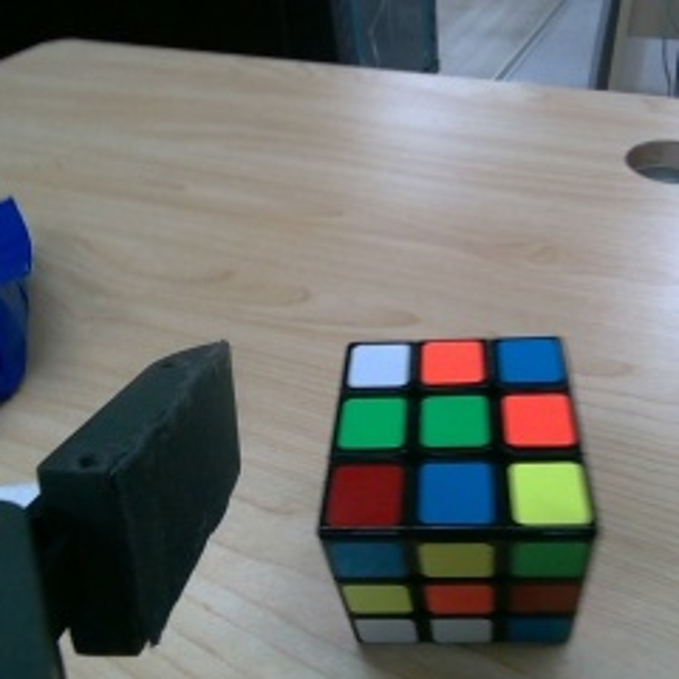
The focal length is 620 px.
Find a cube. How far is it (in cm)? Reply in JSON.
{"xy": [456, 521], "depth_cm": 12.0}
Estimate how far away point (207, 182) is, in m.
0.34
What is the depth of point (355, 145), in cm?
36.4
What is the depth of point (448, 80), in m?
0.43
